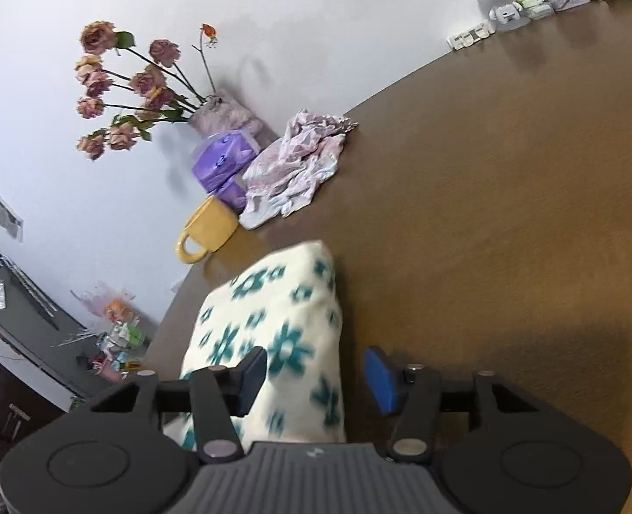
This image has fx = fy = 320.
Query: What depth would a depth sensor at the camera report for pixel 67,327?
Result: 214.6 cm.
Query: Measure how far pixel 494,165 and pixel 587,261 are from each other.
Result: 13.1 cm.
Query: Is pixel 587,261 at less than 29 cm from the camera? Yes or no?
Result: Yes.
